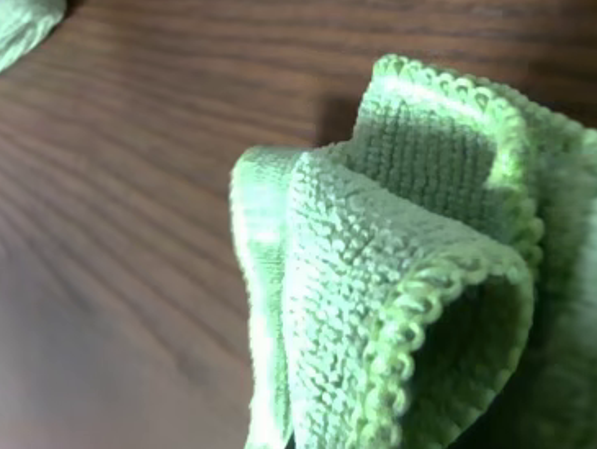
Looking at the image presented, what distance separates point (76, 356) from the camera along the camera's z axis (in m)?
0.256

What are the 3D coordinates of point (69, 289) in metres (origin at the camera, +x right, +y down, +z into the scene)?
(-0.105, 0.030, 0.254)

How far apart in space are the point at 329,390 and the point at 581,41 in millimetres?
78

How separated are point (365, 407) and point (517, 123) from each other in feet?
0.194

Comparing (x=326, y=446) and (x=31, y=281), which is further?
(x=31, y=281)

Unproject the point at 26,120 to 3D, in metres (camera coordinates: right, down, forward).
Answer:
(-0.130, -0.050, 0.267)

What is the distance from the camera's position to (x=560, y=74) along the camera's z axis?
0.320 feet

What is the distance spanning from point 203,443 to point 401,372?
0.147 m

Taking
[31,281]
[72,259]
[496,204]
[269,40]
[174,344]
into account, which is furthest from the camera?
[31,281]

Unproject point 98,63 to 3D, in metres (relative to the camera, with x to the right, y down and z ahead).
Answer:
(-0.077, -0.063, 0.214)

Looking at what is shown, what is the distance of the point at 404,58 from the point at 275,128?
0.045 metres

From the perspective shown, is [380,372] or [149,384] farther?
[149,384]

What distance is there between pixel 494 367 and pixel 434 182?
0.038 m

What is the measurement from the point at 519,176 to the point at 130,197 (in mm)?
154

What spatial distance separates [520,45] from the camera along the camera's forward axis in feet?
0.335

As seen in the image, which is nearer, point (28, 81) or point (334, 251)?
point (334, 251)

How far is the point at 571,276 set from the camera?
96 mm

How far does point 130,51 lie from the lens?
7.81 inches

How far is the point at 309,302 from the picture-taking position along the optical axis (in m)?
0.080

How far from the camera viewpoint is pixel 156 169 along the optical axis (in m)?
0.194

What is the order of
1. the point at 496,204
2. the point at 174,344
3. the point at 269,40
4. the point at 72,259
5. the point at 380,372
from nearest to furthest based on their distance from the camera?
the point at 380,372
the point at 496,204
the point at 269,40
the point at 174,344
the point at 72,259

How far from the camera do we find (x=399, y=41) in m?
0.121

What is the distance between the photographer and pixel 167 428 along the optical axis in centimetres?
20.7
